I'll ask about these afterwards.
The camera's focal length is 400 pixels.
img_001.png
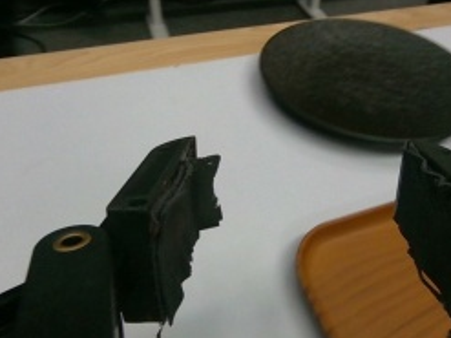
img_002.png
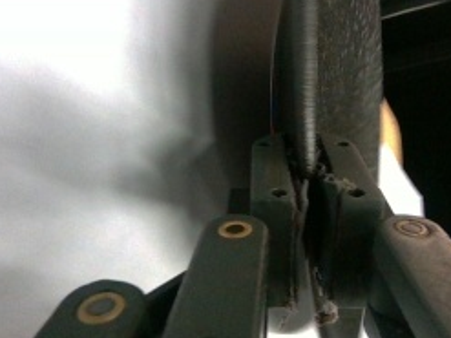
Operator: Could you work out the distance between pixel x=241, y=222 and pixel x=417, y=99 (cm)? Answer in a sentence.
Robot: As the crow flies, pixel x=241, y=222 to pixel x=417, y=99 is 139.2 cm.
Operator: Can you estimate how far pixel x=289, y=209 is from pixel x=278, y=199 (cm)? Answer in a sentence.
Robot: The distance separating pixel x=278, y=199 and pixel x=289, y=209 is roughly 0.3 cm.
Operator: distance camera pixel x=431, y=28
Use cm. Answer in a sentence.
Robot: The depth of pixel x=431, y=28 is 132.1 cm.
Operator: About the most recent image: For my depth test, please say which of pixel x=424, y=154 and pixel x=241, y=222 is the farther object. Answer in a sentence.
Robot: In terms of distance to the camera, between pixel x=424, y=154 and pixel x=241, y=222 the larger belongs to pixel x=424, y=154.
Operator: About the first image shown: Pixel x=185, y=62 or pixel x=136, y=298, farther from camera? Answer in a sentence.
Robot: Depth comparison of pixel x=185, y=62 and pixel x=136, y=298: the farther is pixel x=185, y=62.
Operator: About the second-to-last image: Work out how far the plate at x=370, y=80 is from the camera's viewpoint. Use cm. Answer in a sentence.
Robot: Looking through the camera, the plate at x=370, y=80 is about 37.2 cm away.
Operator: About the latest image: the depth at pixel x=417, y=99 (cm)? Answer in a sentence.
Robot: The photo places pixel x=417, y=99 at a depth of 128.1 cm.
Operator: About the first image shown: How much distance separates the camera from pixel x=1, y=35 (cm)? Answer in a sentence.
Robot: The camera sees pixel x=1, y=35 at a depth of 143.4 cm.
